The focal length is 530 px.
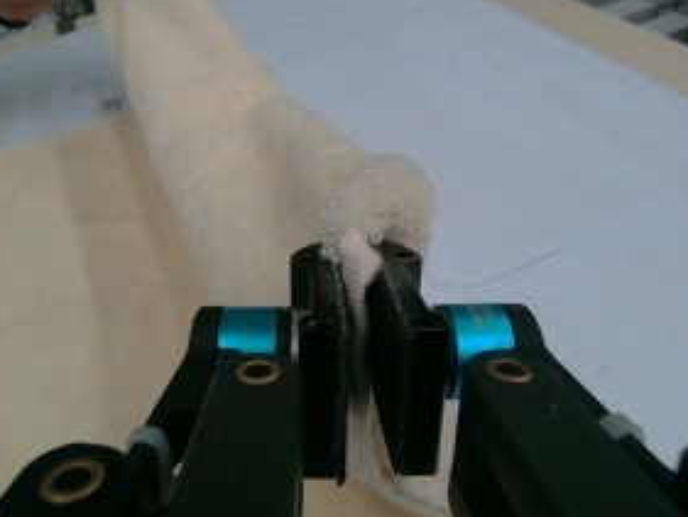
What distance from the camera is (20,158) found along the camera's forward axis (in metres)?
0.362

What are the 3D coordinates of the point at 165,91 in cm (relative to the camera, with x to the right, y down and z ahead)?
(-8.0, -7.5, 23.3)

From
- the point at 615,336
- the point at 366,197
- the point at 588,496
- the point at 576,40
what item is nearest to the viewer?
the point at 588,496

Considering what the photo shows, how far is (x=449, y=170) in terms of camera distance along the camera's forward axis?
0.318 metres

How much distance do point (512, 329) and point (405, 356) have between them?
0.69 inches

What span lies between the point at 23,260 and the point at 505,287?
259 millimetres

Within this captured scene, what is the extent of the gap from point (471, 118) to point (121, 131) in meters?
0.245

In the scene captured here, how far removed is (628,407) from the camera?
0.209 metres

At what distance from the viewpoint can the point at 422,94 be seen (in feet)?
1.250

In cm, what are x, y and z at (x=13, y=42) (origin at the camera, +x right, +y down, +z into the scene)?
(-33.5, -21.9, 51.1)

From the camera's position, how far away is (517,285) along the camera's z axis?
0.833ft

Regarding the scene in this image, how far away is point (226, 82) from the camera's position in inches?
8.91

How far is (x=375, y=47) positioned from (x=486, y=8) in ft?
0.374

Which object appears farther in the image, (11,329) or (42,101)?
(42,101)

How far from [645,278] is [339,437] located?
0.220 metres

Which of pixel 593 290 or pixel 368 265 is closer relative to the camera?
pixel 368 265

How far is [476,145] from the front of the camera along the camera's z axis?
1.093 feet

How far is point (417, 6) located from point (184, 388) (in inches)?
19.38

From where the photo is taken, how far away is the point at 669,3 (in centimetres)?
178.7

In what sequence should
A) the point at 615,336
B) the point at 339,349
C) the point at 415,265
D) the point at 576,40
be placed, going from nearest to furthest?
1. the point at 339,349
2. the point at 415,265
3. the point at 615,336
4. the point at 576,40

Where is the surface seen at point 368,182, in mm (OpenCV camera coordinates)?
(6, -20, 145)

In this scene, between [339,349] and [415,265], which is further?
[415,265]

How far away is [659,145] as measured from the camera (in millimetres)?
323
